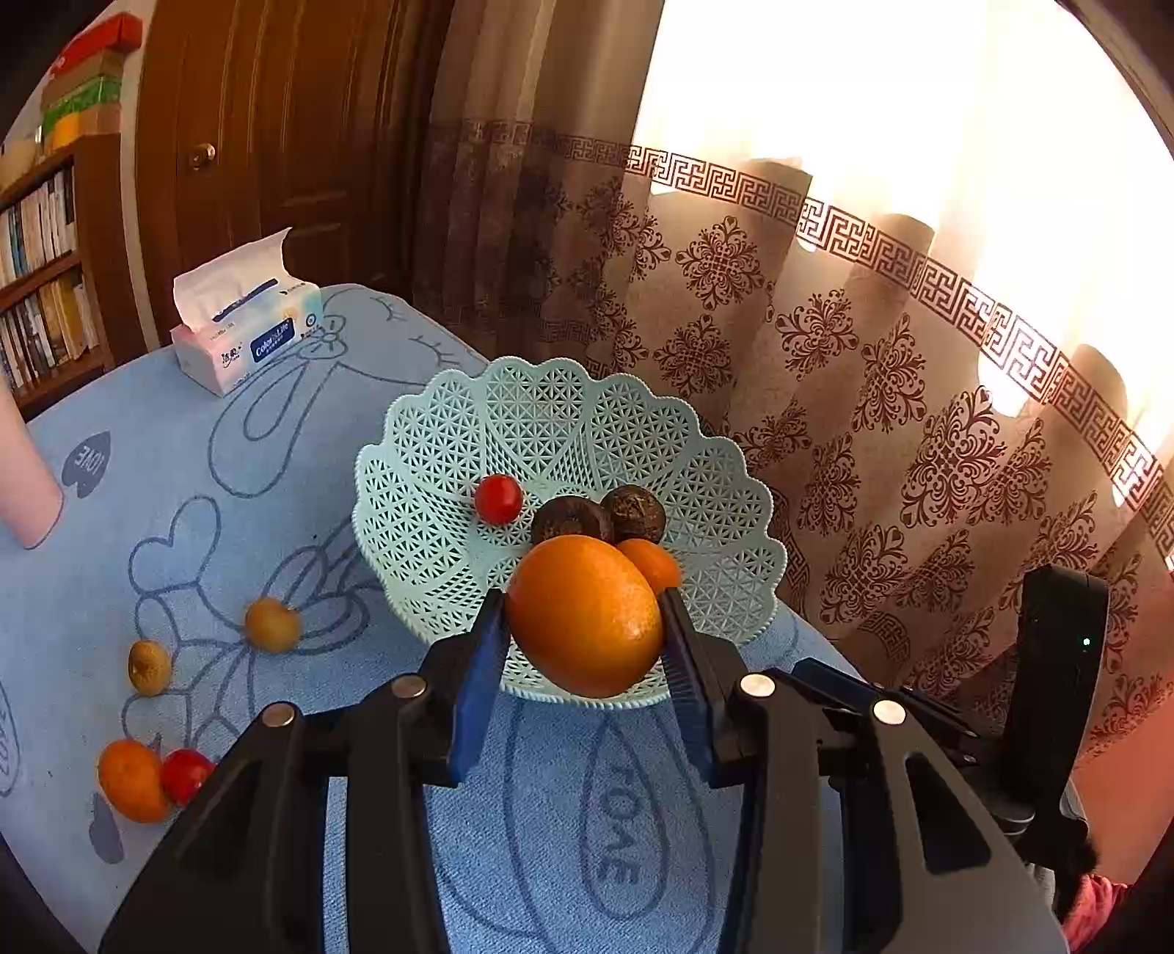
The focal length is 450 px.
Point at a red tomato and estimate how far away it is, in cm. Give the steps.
Location: (499, 494)
Endpoints: (498, 474), (498, 525)
Span in pixels = 525 − 474 = 51 px
True span ≈ 2.7 cm
Depth = focal length × true span ÷ span in pixels = 450 × 2.7 ÷ 51 = 23.8 cm
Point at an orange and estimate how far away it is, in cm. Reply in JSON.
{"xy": [580, 607], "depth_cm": 9.9}
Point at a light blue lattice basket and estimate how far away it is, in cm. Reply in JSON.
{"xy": [548, 425], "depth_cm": 29.0}
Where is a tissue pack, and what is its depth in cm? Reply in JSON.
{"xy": [242, 310], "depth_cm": 27.3}
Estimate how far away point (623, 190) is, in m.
0.606
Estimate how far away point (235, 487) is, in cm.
22.0
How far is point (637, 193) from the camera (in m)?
0.586
